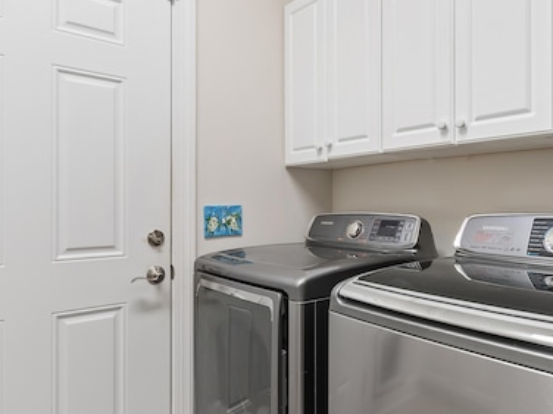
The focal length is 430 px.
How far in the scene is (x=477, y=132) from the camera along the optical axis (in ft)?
4.37

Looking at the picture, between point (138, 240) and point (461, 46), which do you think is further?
point (138, 240)

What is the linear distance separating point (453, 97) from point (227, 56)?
1.06 metres

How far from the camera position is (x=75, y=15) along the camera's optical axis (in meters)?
1.66

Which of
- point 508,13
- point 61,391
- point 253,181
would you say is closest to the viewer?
point 508,13

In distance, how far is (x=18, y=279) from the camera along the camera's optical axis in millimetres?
1547

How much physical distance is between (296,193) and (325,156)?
0.36 m

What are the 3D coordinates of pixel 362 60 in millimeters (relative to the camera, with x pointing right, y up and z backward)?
(351, 585, -1716)

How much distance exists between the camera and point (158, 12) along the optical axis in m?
1.83

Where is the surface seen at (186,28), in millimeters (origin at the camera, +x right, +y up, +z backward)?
(-366, 745, -1878)

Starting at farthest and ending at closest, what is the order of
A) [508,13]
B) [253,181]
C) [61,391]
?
[253,181], [61,391], [508,13]

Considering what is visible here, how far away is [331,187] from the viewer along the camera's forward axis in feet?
7.80

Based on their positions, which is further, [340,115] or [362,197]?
[362,197]

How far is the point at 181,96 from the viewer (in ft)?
6.14

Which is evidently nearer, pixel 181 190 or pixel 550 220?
pixel 550 220

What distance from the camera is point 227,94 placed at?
78.8 inches

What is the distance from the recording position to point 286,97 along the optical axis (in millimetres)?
2147

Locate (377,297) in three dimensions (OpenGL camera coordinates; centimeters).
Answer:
(26, -23, -107)

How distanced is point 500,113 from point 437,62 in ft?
0.99

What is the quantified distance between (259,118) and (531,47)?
1.22 metres

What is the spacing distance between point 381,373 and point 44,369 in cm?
119

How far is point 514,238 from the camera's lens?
1.34m

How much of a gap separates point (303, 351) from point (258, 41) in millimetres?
1473
